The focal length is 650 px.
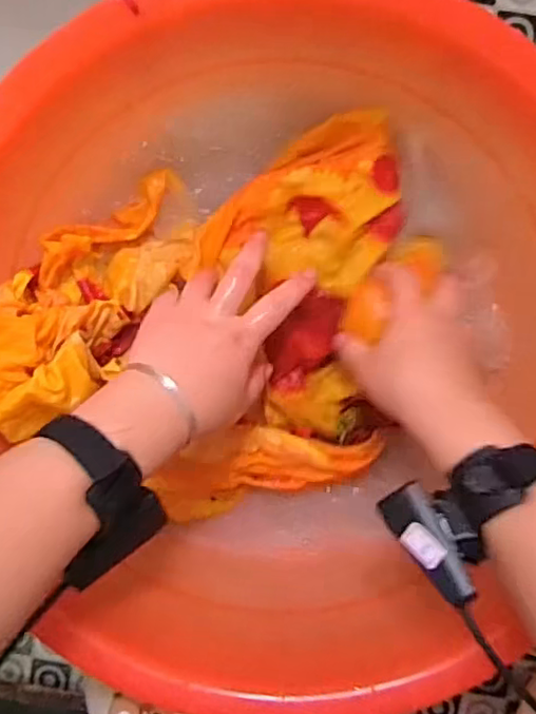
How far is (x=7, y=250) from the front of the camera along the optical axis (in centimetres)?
44.5

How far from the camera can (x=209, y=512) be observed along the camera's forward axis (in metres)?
0.521

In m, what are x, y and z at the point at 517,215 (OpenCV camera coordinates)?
(0.177, -0.101, 0.470)

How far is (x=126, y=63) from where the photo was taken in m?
0.399

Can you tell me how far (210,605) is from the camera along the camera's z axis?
0.491 m

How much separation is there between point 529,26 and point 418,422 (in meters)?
0.330

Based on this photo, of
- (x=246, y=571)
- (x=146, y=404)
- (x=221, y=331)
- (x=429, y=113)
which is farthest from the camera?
(x=246, y=571)

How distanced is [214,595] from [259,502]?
3.04 inches

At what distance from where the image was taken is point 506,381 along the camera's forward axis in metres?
0.515

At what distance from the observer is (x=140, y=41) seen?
0.388 meters

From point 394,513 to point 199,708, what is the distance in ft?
0.582

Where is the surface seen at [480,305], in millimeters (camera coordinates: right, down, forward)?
(165, -41, 519)

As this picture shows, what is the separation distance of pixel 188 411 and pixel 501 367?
0.262 m

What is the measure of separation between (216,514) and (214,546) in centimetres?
2.4

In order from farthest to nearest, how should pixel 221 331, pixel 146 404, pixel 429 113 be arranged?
pixel 429 113 → pixel 221 331 → pixel 146 404

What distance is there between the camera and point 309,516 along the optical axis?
1.731 ft

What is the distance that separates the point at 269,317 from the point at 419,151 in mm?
179

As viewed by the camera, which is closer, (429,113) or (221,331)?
(221,331)

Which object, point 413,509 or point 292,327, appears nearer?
point 413,509

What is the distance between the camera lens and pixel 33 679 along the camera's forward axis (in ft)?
1.878

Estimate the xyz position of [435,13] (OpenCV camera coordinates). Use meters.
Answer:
(0.098, -0.202, 0.377)

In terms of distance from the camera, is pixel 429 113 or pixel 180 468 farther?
pixel 180 468

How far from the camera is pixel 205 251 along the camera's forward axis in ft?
1.601
